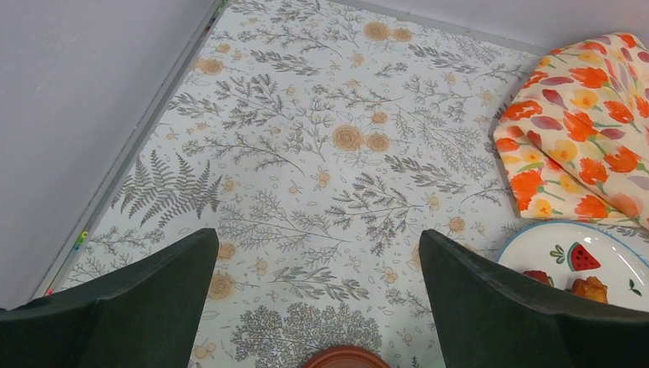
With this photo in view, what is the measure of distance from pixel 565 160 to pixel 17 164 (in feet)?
2.009

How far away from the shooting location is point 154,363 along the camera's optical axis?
0.309 feet

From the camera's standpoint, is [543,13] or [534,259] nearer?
[534,259]

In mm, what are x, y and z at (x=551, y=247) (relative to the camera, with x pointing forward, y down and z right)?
(416, 75, 266)

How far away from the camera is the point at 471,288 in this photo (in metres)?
0.099

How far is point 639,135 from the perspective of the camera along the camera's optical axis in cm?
42.4

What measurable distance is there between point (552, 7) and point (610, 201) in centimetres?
29.4

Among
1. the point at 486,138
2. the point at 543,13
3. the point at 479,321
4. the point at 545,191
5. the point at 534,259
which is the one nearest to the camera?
the point at 479,321

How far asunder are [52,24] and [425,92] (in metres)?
0.443

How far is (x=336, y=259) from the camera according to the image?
1.333 ft

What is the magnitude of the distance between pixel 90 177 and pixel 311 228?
294 millimetres

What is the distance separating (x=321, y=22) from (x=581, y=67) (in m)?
0.369

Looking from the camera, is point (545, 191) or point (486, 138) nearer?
point (545, 191)

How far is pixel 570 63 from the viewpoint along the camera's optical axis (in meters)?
0.479

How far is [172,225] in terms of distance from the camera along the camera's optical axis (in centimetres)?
41.4

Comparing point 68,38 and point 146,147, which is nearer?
point 68,38

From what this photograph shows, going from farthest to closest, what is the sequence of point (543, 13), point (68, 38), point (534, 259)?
point (543, 13) > point (534, 259) > point (68, 38)

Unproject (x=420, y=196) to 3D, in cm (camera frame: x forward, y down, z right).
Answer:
(44.6, 1.5, 11.9)

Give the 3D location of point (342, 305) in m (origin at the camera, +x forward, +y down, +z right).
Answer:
(0.385, 0.131, 0.019)

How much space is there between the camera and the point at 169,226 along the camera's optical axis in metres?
0.413

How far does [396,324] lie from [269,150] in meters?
0.256

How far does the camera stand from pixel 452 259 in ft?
0.370

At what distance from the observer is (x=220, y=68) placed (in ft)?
1.693
